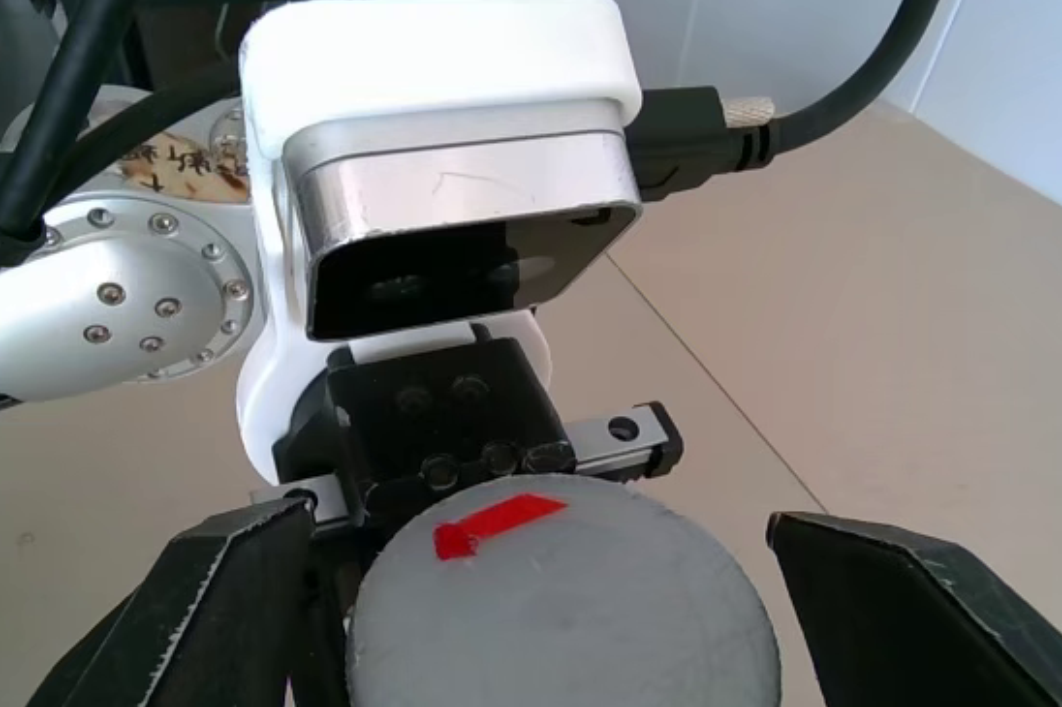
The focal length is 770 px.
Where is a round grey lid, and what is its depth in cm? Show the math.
Location: (564, 686)
Edge pixels: (349, 676), (778, 676)
Size in pixels = 778 - 349 = 429 px
True size ~ 4.8 cm
Distance = focal length * true size / size in pixels = 770 * 4.8 / 429 = 8.6 cm
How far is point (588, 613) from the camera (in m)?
0.09
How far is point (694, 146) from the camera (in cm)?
11.7
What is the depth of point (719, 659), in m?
0.09
